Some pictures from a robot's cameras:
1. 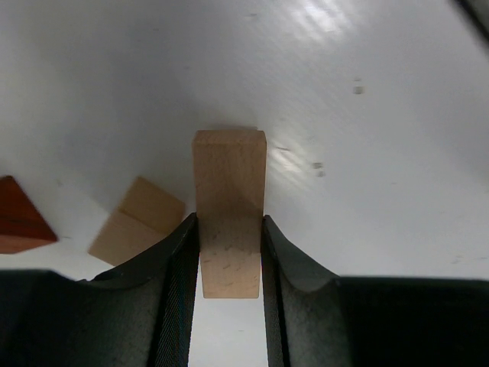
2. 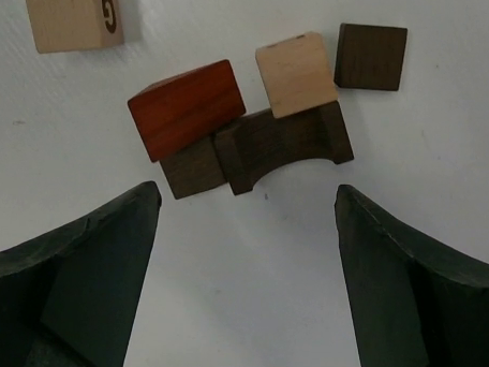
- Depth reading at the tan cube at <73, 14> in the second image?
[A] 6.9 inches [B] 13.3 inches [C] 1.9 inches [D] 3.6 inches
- [A] 6.9 inches
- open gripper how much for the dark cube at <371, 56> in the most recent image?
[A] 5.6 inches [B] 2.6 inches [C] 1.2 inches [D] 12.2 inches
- [C] 1.2 inches
